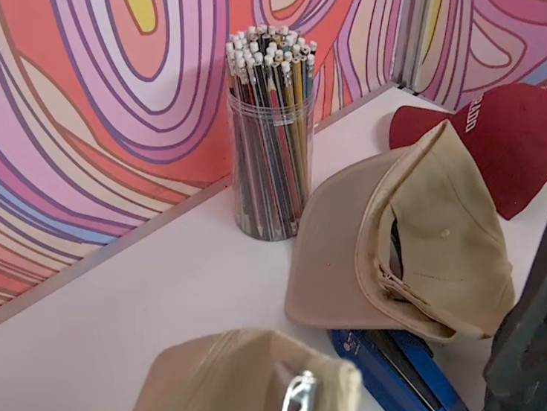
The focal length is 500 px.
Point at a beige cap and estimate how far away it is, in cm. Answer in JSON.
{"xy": [418, 193], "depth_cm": 48.0}
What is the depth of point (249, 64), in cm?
41.8
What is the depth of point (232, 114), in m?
0.465
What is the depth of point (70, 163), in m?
0.483
